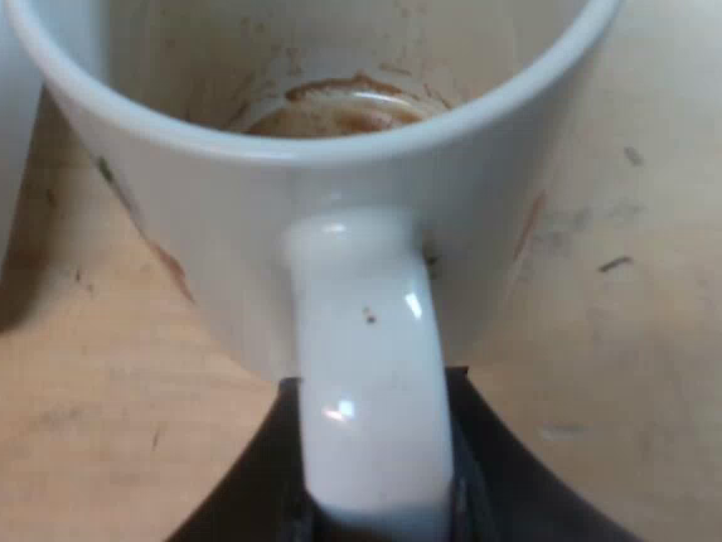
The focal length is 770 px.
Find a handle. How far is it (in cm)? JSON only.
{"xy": [372, 393], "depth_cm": 8.0}
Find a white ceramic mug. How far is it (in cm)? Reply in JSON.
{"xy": [328, 255], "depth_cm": 8.8}
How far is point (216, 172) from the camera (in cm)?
8.5
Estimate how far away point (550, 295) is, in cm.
22.9
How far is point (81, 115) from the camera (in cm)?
9.1
